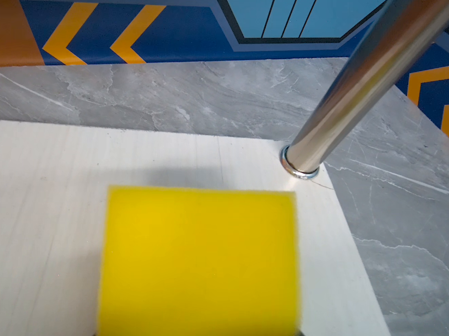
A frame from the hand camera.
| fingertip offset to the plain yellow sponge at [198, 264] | right: 1 mm, up: 35 mm, back: 3 mm |
